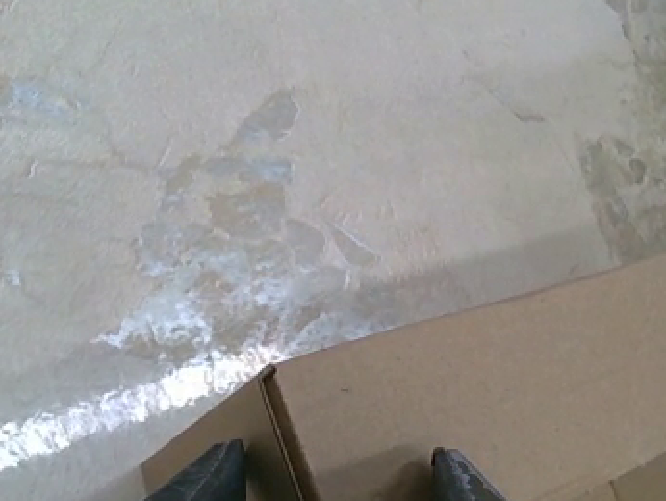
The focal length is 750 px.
Looking at the image, is the box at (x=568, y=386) situated on the gripper's left or right?
right
What's the distance from my viewpoint to the box? Roughly is fine.
approximately 0.18 metres
